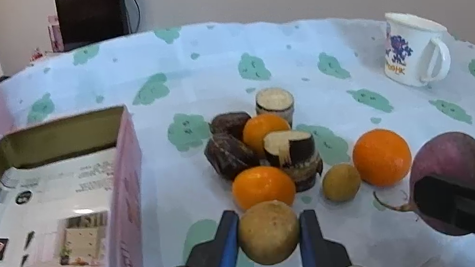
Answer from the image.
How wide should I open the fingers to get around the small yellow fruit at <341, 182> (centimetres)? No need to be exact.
3

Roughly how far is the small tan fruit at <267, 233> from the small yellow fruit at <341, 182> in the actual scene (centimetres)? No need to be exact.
11

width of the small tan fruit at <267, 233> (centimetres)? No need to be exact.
2

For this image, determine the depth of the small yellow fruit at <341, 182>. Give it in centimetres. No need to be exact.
20

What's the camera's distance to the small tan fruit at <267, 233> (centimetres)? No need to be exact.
10

